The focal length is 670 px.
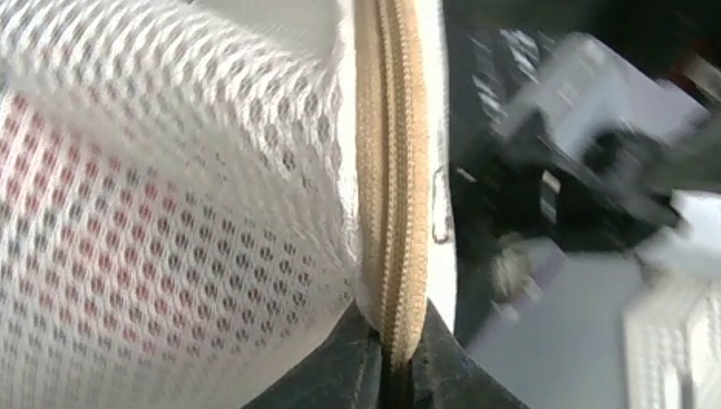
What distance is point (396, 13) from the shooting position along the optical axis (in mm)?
108

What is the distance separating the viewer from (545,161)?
0.485m

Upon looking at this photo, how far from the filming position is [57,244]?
0.129 m

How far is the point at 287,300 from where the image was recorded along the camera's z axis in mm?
124

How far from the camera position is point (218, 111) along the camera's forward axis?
11.4cm

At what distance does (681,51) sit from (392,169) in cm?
18.0

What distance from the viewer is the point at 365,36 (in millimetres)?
108

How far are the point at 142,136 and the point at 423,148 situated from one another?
5.2 cm

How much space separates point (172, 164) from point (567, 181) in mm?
386

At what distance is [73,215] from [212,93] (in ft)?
0.125

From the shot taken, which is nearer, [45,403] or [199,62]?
[199,62]

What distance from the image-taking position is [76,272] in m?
0.129

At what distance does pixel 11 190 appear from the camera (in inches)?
5.08

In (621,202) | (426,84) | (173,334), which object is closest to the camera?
(426,84)

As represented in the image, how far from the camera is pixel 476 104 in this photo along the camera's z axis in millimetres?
536

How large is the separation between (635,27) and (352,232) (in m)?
0.191

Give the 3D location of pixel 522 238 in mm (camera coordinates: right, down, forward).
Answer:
(129, 27, 523)

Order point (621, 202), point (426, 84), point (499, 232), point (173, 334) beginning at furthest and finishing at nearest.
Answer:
1. point (499, 232)
2. point (621, 202)
3. point (173, 334)
4. point (426, 84)

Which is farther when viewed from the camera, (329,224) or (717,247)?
(717,247)

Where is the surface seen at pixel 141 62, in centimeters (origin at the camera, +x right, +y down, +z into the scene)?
(-3.8, -2.5, 12.0)

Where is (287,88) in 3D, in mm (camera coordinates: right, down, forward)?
(-12, -19, 110)

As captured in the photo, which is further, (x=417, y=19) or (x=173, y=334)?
(x=173, y=334)

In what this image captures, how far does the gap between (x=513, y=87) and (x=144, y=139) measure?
1.632ft
